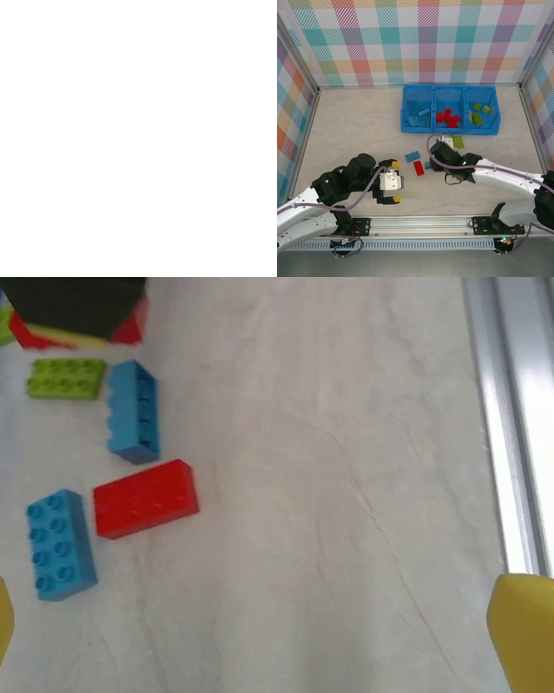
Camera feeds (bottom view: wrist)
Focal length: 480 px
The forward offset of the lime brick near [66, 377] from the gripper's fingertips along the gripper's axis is 27.0 cm.
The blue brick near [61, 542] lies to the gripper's left.
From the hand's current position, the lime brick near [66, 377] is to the left.
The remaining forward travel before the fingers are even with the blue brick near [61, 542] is 16.5 cm.
